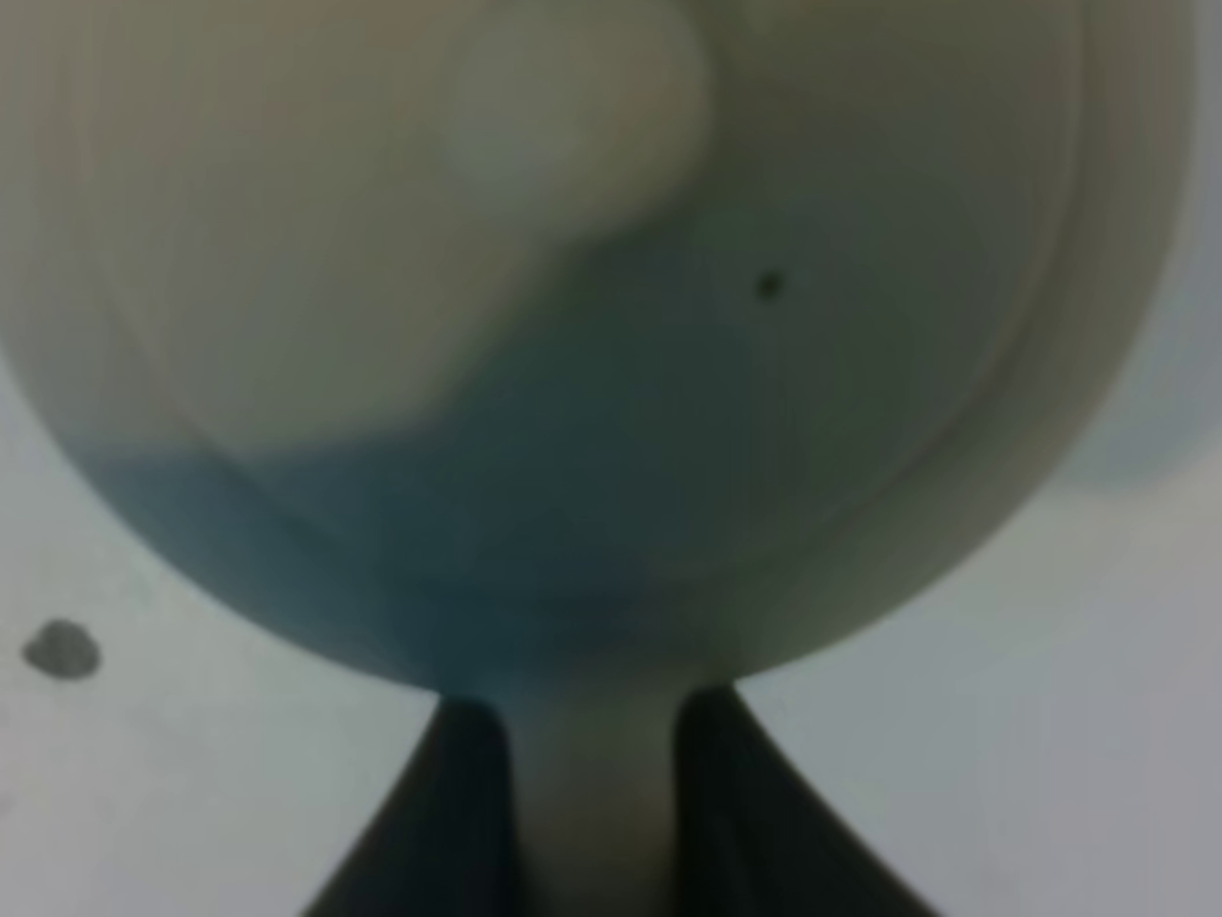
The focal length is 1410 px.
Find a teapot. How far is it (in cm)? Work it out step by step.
Location: (561, 223)
Edge pixels: (10, 360), (1125, 360)
Size in pixels = 1125 - 10 = 1115 px
Real size ≈ 12.2 cm
Distance = focal length · real size / size in pixels = 1410 · 12.2 / 1115 = 15.4 cm
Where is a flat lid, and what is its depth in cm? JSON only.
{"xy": [283, 82], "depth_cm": 14.0}
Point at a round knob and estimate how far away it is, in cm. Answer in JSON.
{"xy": [579, 105], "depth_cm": 14.0}
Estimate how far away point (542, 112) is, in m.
0.14
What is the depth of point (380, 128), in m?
0.14
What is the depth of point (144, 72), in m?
0.14
